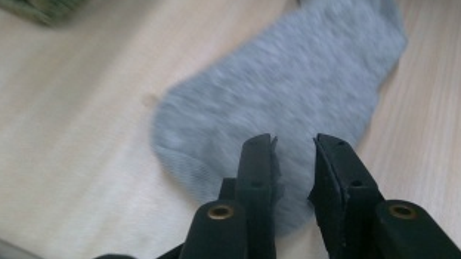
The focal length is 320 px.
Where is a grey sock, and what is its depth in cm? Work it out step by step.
Location: (291, 88)
Endpoints: (232, 55), (360, 136)
Size in pixels = √((360 - 232)² + (136 - 55)²) = 151 px
Real size ≈ 5.9 cm
Distance from the camera = focal length · real size / size in pixels = 320 · 5.9 / 151 = 12.5 cm
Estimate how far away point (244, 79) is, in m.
0.120
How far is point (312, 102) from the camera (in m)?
0.121
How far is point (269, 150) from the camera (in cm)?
8.9
